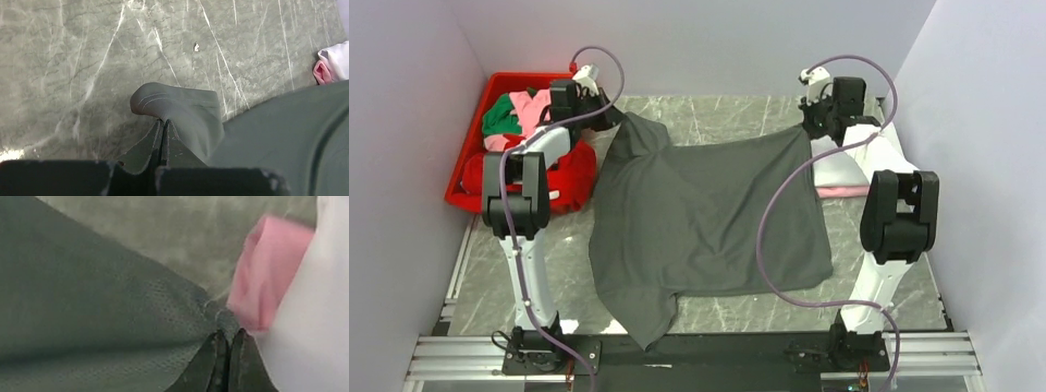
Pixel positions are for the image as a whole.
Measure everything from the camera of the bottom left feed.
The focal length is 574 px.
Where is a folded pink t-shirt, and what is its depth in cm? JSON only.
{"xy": [269, 266], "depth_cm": 25.1}
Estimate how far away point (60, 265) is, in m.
0.26
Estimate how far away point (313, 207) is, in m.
0.28
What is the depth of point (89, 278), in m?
0.26
